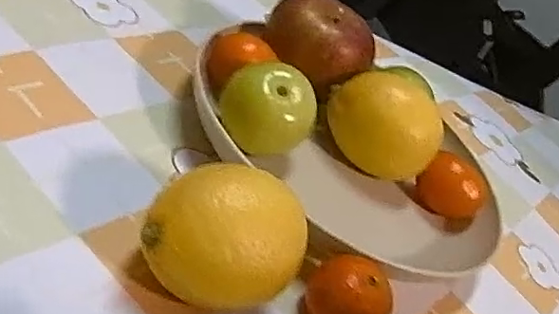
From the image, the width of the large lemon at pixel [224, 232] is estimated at 0.062 metres.
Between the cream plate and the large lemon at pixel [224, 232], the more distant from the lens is the cream plate.
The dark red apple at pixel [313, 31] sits 0.378 metres from the camera.
